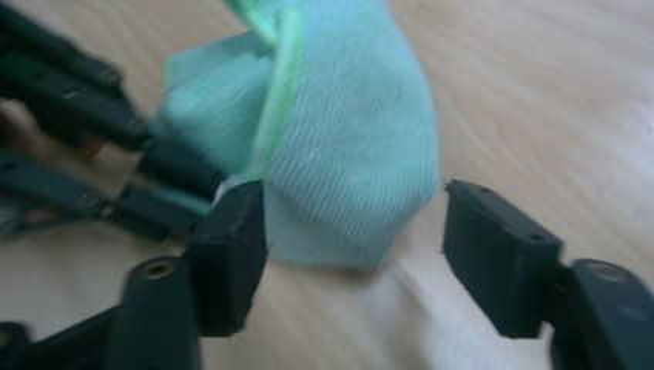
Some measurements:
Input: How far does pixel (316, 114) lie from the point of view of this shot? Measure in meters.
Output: 0.127
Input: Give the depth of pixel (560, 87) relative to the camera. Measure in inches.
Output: 7.3
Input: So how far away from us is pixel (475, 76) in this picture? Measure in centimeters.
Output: 19.4
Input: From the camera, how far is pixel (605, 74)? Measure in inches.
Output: 7.4
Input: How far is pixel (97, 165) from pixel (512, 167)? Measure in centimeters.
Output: 21.4
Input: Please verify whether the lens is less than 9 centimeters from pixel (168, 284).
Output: yes
